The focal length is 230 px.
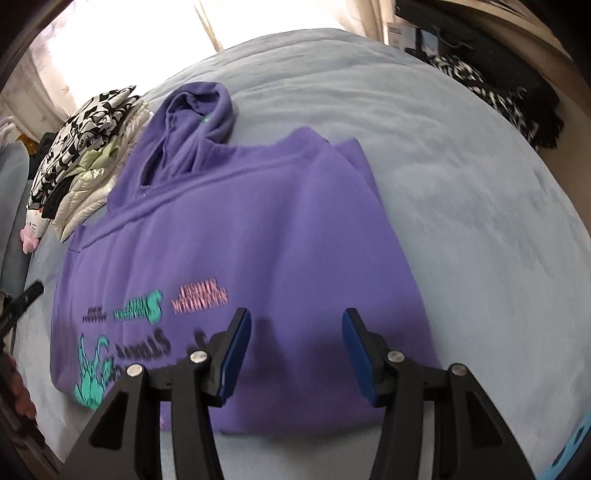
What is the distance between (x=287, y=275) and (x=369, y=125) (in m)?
0.23

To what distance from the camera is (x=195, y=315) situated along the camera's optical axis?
5.86 inches

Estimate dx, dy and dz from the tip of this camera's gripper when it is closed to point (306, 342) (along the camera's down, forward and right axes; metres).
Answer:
(0.019, 0.006, 0.005)

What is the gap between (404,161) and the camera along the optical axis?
0.21 meters

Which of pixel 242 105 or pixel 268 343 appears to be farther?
pixel 242 105

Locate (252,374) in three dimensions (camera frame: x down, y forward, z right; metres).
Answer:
(0.077, 0.129, -0.028)

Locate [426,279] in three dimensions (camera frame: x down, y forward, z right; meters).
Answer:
(0.019, 0.149, 0.097)

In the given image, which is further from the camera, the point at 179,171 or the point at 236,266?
the point at 179,171

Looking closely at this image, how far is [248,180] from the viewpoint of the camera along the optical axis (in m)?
0.20

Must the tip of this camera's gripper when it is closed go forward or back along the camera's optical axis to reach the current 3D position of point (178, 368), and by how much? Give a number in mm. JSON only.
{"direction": "back", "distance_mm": 63}

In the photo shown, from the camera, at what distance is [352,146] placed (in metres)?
0.21

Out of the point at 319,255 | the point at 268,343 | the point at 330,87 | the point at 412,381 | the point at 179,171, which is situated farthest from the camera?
the point at 330,87

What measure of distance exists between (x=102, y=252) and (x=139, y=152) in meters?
0.22

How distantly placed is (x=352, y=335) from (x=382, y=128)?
10.13 inches

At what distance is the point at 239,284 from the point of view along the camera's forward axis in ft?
0.51

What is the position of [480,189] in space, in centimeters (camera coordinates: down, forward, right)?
(-6.7, 17.0, 19.0)

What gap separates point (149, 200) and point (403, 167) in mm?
293

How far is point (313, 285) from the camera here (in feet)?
0.49

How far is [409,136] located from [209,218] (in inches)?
9.64

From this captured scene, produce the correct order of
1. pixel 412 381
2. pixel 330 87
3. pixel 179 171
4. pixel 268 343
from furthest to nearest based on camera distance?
pixel 330 87 > pixel 179 171 > pixel 268 343 > pixel 412 381

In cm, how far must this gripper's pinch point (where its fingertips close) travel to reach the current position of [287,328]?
1.8

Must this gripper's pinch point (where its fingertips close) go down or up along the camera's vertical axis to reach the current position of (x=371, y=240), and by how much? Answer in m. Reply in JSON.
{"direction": "up", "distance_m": 0.045}

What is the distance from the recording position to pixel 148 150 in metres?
0.32

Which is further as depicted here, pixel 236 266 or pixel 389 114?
pixel 389 114

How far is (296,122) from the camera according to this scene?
27.8 cm

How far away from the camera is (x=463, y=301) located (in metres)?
0.13

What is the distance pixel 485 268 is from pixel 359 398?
5.57 inches
